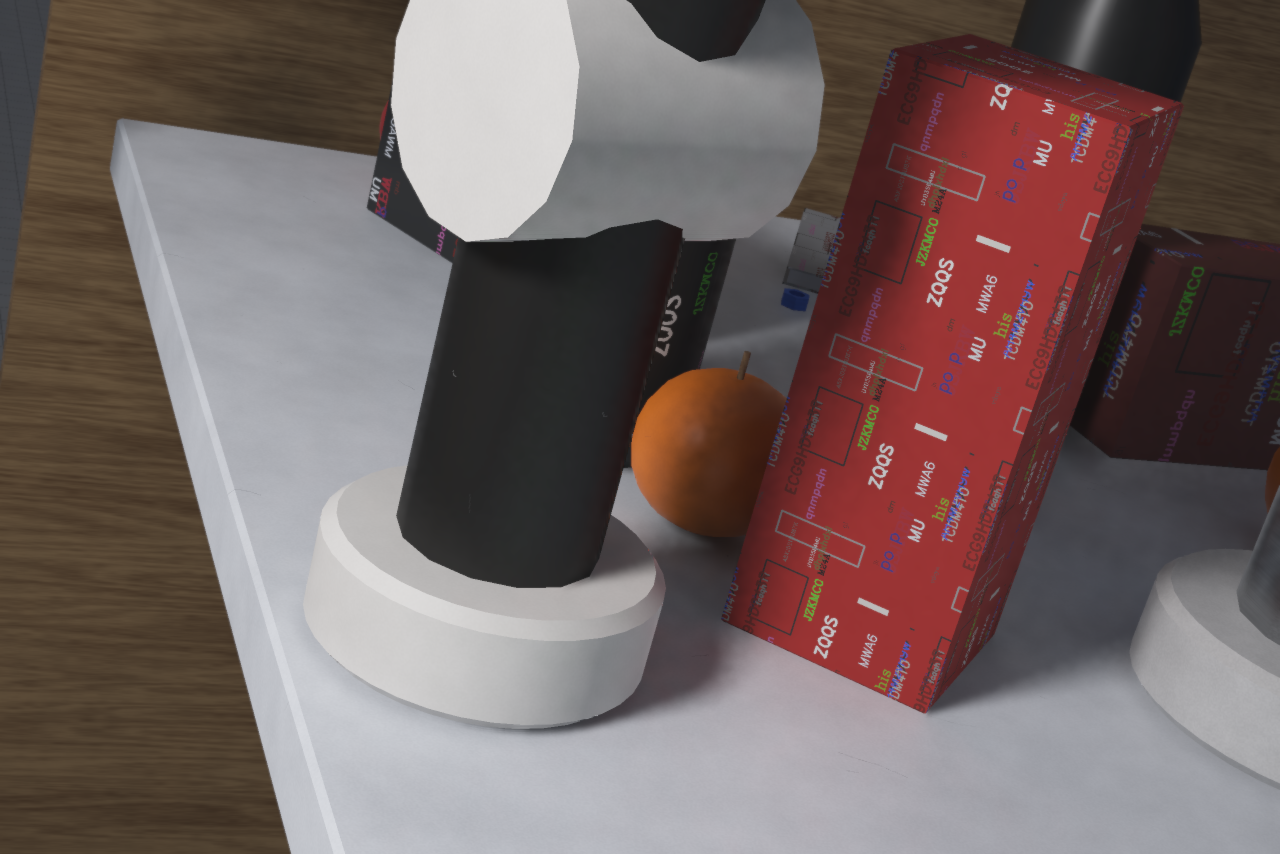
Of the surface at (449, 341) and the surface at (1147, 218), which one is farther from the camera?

surface at (1147, 218)

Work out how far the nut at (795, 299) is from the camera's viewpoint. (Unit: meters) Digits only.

0.965

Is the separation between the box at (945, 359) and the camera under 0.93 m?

yes

